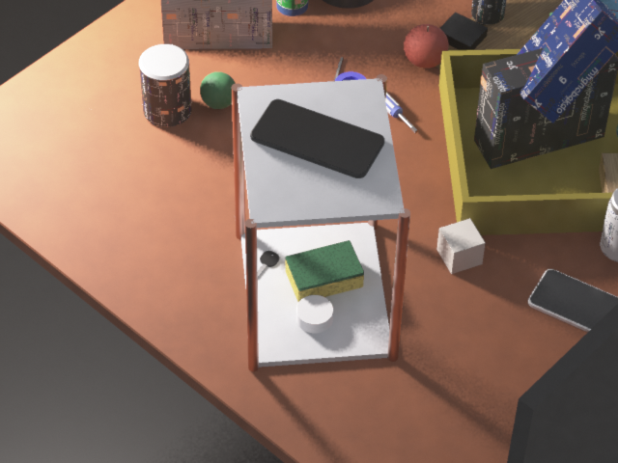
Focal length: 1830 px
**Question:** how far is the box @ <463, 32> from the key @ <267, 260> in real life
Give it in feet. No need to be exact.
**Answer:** About 2 ft.

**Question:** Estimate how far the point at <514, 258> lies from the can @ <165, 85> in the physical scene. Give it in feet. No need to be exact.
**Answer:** About 2 ft.

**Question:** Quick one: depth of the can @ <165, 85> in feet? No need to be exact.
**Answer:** About 9 ft.

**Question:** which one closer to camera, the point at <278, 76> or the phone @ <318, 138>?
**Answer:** The phone @ <318, 138>.

